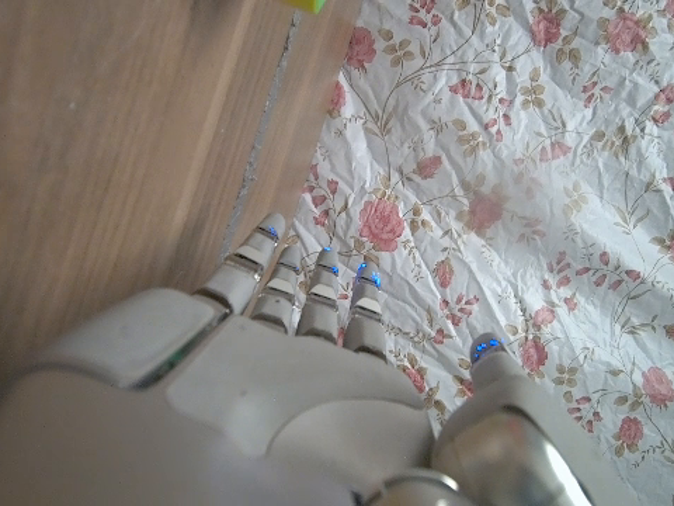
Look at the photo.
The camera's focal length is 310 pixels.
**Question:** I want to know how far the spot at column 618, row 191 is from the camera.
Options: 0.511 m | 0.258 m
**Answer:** 0.511 m

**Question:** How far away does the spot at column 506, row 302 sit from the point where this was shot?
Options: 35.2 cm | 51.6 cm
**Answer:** 51.6 cm

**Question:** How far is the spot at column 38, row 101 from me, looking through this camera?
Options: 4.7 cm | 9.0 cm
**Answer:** 9.0 cm

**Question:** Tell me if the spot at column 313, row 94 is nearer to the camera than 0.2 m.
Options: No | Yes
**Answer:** No

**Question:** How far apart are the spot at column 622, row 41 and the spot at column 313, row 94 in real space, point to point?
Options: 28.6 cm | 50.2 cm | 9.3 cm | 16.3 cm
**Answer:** 50.2 cm

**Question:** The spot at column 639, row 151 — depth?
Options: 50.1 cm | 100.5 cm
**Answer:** 50.1 cm

